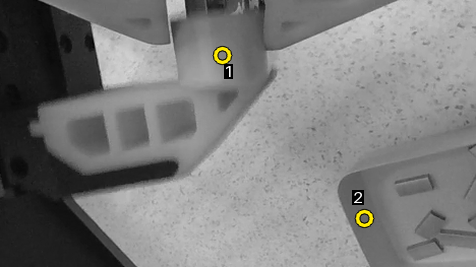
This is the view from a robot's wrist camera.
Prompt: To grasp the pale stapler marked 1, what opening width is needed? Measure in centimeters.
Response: 2.0 centimetres

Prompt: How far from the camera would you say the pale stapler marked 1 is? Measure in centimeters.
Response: 8.8 centimetres

